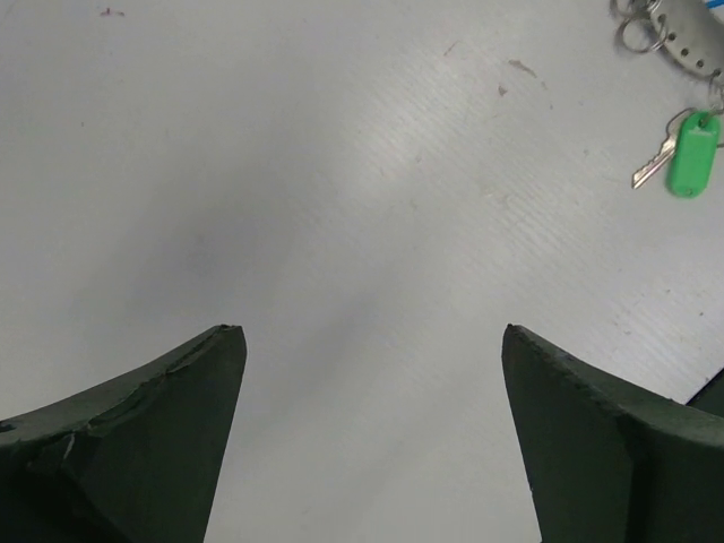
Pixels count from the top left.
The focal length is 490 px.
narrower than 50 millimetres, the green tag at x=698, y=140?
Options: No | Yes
Yes
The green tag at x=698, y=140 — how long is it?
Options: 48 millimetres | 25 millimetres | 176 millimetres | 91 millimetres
48 millimetres
